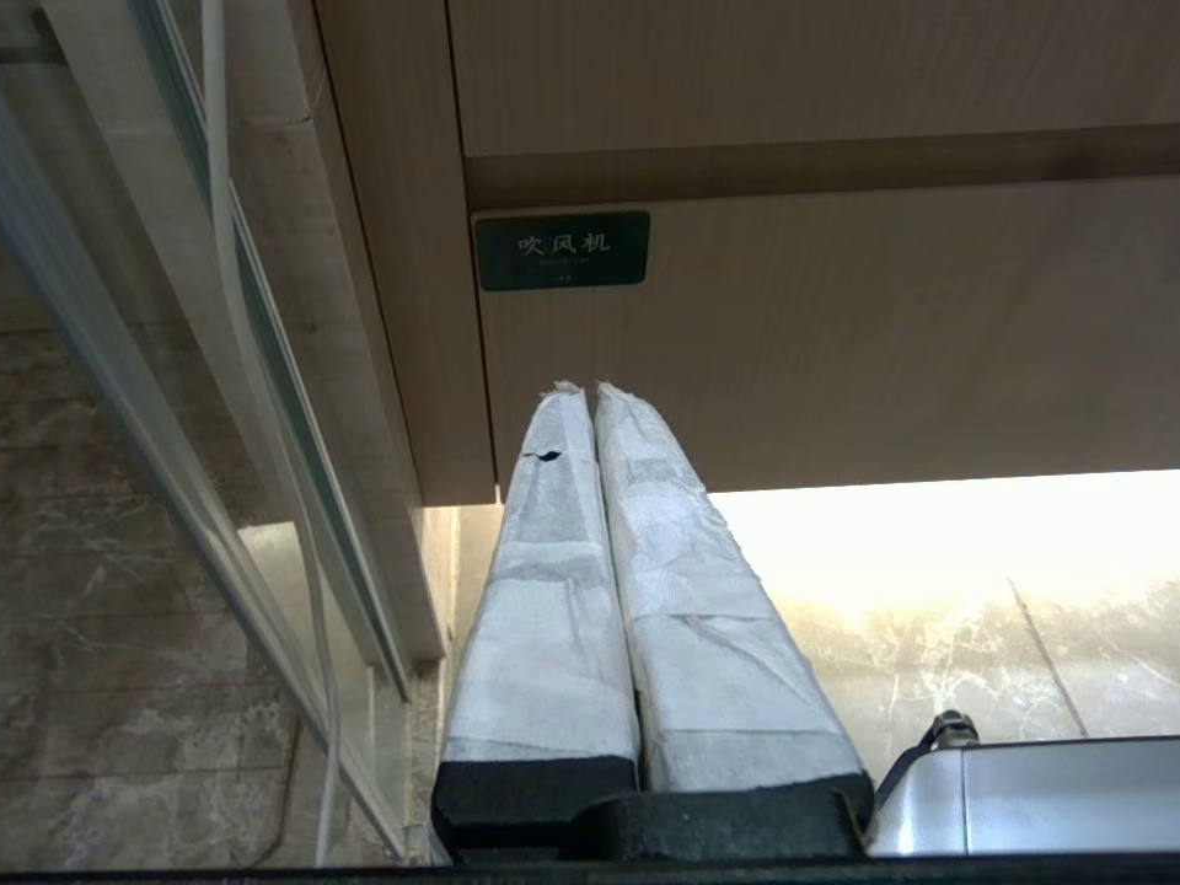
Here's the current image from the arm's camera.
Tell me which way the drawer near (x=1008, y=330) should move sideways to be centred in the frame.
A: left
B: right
A
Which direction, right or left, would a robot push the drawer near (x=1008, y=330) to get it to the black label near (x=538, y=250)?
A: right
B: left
B
